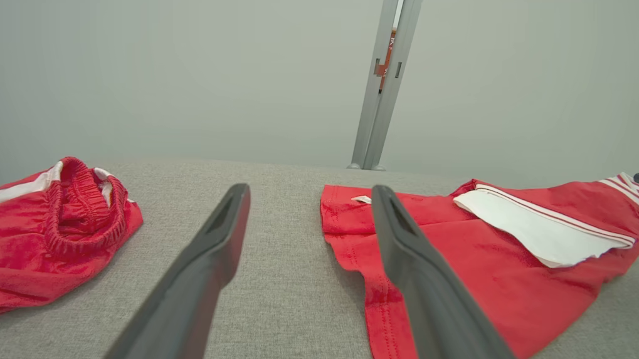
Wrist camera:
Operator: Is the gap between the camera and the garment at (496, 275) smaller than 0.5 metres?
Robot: Yes
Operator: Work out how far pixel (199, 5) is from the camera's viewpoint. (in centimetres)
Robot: ~59.8 centimetres
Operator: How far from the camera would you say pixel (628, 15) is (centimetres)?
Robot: ~68.7 centimetres
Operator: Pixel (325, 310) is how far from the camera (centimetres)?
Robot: ~24.0 centimetres
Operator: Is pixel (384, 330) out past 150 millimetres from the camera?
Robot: Yes
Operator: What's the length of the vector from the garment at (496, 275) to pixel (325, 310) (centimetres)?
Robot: ~16.2 centimetres
